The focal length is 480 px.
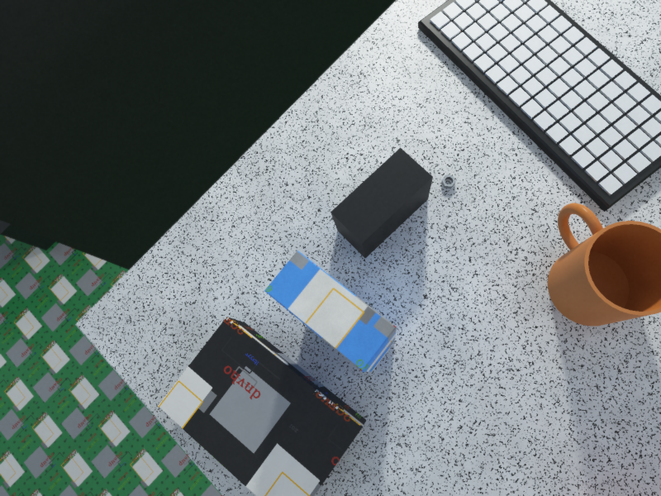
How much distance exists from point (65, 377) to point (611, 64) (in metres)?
1.59

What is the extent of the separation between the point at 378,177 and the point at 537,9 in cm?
28.9

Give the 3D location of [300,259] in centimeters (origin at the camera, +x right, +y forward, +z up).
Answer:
(-2.1, 33.6, -0.8)

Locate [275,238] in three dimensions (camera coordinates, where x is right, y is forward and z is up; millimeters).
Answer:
(-61, 537, 11)

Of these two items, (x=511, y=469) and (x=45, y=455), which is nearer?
(x=511, y=469)

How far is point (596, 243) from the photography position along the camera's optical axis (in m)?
0.46

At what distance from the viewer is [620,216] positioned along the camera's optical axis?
498 mm

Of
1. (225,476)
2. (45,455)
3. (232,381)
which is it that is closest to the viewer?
(232,381)

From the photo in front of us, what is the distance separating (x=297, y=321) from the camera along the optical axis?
511 millimetres

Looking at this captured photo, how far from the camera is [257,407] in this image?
43.4 cm

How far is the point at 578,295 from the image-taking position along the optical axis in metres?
0.42

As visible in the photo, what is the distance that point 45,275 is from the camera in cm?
156.9

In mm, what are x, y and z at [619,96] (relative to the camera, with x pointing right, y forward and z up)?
(310, 515, 163)

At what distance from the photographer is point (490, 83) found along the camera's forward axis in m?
0.54

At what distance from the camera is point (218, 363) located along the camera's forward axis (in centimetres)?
44.8

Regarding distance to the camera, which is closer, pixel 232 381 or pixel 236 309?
pixel 232 381

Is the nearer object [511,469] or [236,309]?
[511,469]

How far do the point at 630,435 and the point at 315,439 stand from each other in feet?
0.96

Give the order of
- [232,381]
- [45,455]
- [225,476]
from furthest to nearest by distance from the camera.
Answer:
1. [45,455]
2. [225,476]
3. [232,381]

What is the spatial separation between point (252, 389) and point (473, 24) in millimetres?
468

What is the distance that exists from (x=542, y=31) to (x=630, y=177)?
192 mm

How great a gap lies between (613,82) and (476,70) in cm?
14.5

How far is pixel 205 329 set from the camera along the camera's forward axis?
521 millimetres
